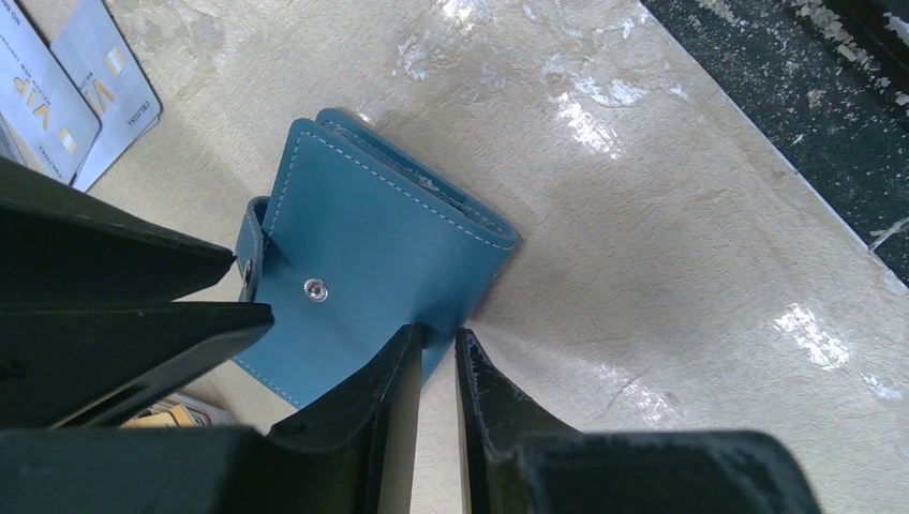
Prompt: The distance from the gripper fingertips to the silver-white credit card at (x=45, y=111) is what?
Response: About 8.7 inches

